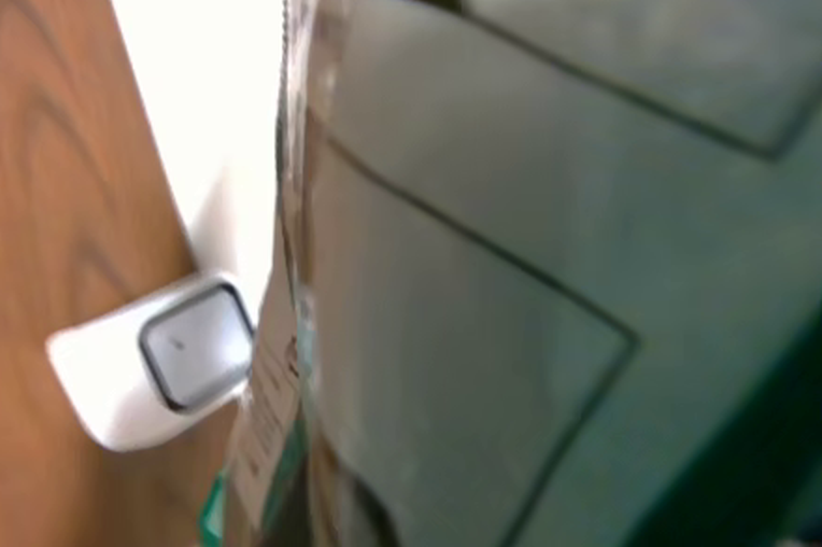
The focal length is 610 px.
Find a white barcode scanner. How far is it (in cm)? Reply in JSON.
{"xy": [152, 363], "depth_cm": 40.1}
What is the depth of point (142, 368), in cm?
39.5
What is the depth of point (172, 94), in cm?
50.7
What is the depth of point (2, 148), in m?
0.416
